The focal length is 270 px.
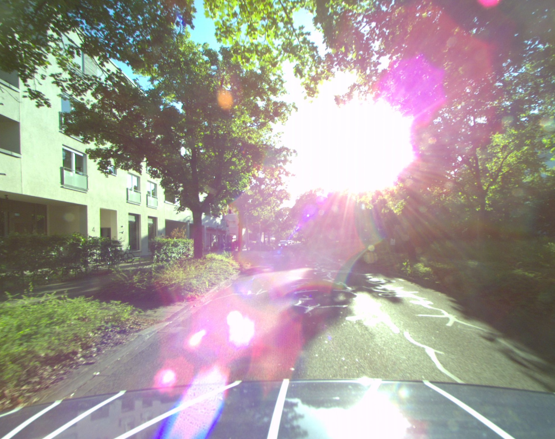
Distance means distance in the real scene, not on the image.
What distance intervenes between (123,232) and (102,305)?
14.9 metres

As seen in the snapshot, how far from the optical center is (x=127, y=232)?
67.4ft

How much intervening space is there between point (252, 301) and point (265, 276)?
5188 millimetres

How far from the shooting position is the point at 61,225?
17.6 m

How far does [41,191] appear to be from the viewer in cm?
1381

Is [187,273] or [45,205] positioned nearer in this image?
[187,273]

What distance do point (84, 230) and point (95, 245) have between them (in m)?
6.47

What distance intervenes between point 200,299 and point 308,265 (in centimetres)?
1082

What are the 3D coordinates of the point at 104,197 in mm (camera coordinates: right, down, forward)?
(-11242, -1343, 18395)

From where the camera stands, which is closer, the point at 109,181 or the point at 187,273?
the point at 187,273

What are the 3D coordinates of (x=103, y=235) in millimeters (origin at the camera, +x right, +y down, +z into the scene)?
(-13466, 1320, 21634)

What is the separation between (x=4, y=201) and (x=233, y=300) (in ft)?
47.8

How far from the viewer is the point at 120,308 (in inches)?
263

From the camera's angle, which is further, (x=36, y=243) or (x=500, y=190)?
(x=500, y=190)

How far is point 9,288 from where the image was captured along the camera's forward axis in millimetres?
8486

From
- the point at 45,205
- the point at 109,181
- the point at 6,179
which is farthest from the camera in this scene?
the point at 109,181

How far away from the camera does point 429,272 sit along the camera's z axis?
9.40 meters

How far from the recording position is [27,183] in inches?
519

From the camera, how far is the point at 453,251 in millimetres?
18866

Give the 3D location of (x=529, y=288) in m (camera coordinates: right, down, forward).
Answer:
(5.39, 1.48, 5.51)

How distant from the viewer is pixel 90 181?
1723 cm

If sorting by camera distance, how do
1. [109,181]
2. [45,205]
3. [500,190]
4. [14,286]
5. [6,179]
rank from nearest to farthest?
[14,286] < [6,179] < [45,205] < [109,181] < [500,190]

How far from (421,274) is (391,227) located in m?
16.4
